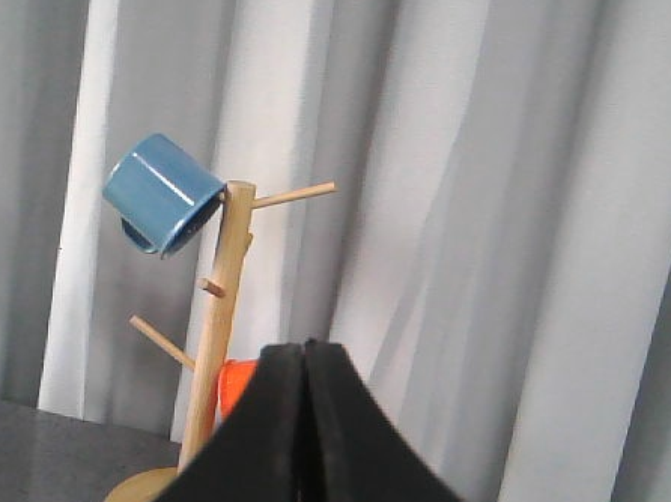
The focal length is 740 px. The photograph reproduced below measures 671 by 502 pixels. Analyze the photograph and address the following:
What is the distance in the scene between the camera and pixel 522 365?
2.256 feet

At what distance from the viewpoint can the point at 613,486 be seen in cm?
68.1

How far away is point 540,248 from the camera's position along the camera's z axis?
2.156 feet

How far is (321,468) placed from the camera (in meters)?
0.081

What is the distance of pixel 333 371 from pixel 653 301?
0.579 meters

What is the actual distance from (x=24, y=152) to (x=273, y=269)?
0.265 meters

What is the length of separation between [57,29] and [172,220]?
26.4 centimetres

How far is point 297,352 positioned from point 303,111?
53.3cm

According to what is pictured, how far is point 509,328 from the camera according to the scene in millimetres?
685

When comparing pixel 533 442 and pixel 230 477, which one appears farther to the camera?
pixel 533 442

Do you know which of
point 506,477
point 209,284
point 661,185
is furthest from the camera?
point 506,477

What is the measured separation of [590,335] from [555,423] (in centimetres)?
8.9

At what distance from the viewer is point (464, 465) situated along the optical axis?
2.384 feet

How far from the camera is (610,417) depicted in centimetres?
65.8

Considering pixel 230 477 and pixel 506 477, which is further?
pixel 506 477

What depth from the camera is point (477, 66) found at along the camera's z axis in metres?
0.593

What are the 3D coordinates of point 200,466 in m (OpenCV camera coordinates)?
(-0.014, 0.022, 0.078)

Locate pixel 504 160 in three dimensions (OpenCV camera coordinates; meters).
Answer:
(0.141, -0.076, 0.622)

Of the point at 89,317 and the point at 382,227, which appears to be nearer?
the point at 382,227

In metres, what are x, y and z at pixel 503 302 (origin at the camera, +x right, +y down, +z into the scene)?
(0.150, 0.046, 0.677)

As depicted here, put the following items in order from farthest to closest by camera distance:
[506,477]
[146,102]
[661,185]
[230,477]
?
[506,477] > [146,102] > [661,185] > [230,477]

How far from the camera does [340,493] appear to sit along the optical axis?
0.074 meters

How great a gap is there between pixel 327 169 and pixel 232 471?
590mm
